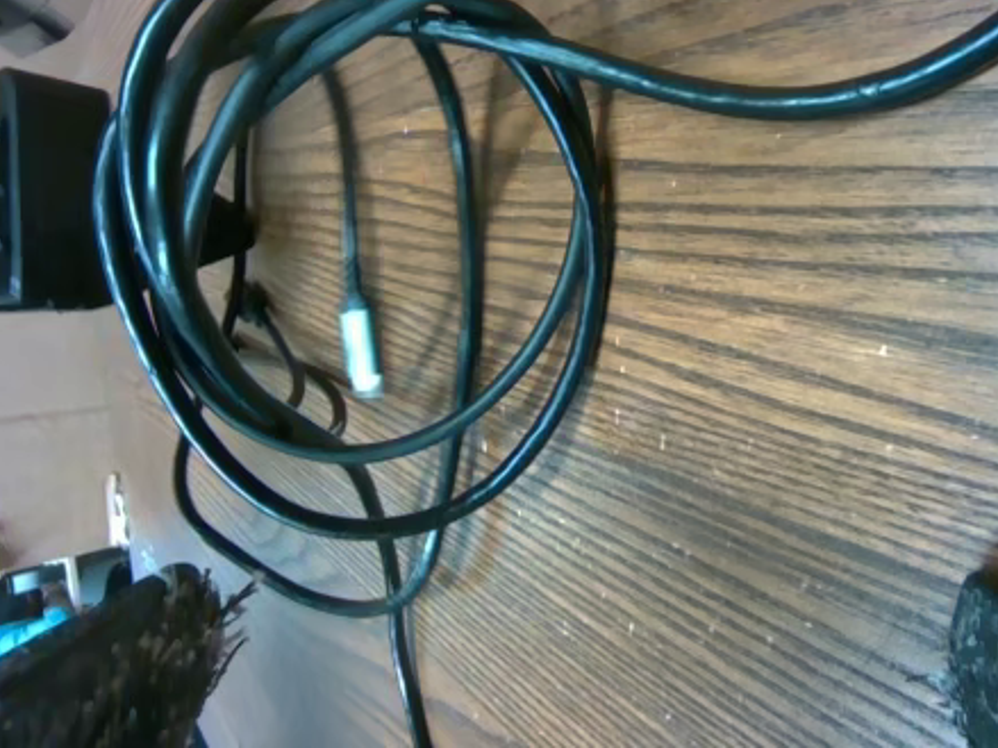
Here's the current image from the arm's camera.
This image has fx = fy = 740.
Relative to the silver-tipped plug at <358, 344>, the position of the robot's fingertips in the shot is lower.
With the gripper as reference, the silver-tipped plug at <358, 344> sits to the left.
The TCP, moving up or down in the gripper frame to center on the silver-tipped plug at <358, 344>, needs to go 2.6 cm down.
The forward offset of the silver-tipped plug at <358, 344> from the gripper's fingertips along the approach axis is 13.4 cm.
